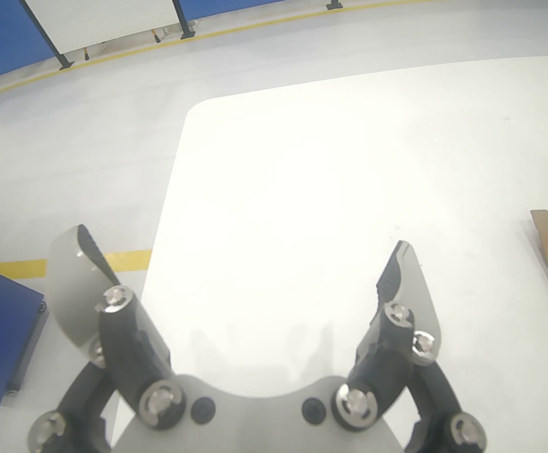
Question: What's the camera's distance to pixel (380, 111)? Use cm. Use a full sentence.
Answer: The estimated depth of pixel (380, 111) from the camera is 43.7 centimetres.

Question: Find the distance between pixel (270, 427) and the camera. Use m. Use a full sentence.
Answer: The depth of pixel (270, 427) is 0.059 metres.

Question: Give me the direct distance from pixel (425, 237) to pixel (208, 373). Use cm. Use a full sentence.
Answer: Measured point to point, pixel (425, 237) and pixel (208, 373) are 27.0 centimetres apart.

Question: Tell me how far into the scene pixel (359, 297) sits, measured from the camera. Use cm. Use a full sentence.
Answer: Pixel (359, 297) sits 26.6 centimetres from the camera.

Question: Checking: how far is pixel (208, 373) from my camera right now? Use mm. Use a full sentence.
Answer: From the lens, pixel (208, 373) is about 242 millimetres away.

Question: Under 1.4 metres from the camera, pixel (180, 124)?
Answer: No

